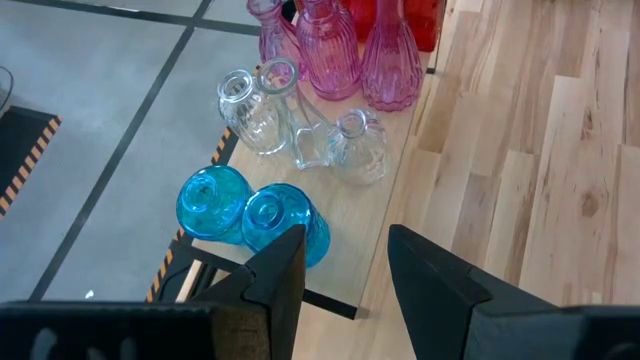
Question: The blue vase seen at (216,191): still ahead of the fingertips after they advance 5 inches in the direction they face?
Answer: yes

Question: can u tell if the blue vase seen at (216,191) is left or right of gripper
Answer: left

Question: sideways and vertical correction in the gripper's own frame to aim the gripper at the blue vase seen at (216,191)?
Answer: 4.0 inches left / 1.8 inches down

